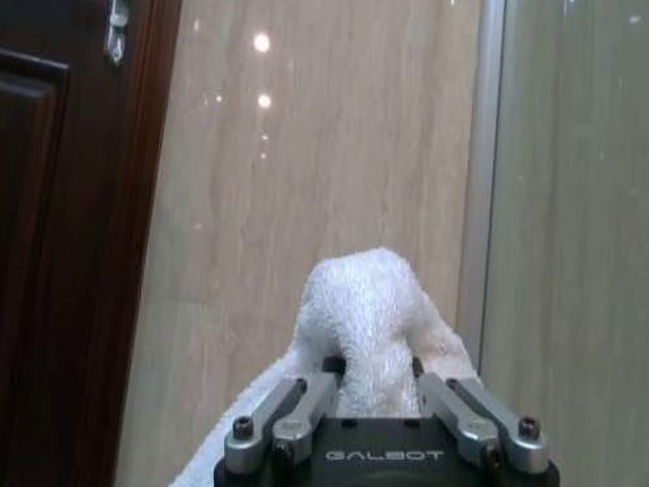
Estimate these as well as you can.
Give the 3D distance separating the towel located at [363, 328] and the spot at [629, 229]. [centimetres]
~38.2 centimetres.
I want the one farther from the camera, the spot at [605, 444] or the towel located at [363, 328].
The spot at [605, 444].
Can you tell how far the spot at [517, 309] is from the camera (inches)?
~23.5 inches.
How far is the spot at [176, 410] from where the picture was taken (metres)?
~0.637 metres.
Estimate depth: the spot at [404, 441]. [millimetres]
~131 millimetres.
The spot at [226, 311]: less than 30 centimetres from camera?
No.
